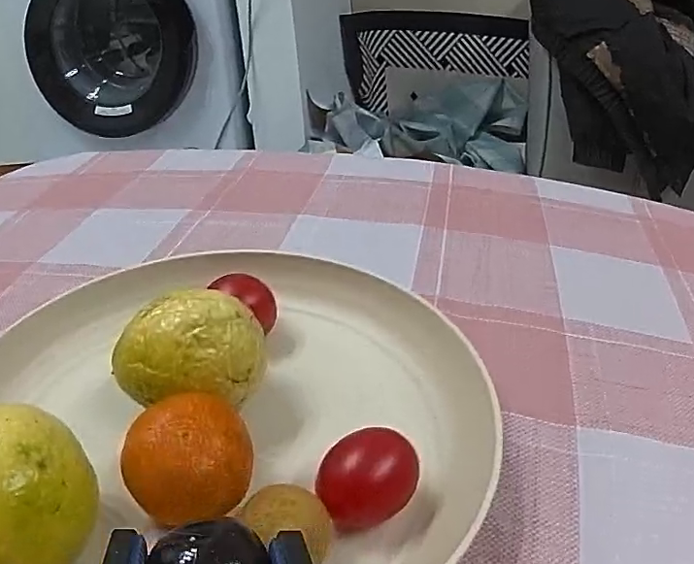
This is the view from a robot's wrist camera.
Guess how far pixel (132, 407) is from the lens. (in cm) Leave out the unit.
21.2
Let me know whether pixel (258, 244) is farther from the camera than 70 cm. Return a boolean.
false
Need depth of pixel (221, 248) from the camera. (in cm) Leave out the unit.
33.1
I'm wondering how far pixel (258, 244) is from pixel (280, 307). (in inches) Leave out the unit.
3.3
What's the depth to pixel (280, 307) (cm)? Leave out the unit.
25.9
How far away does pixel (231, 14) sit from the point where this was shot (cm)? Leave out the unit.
125.9
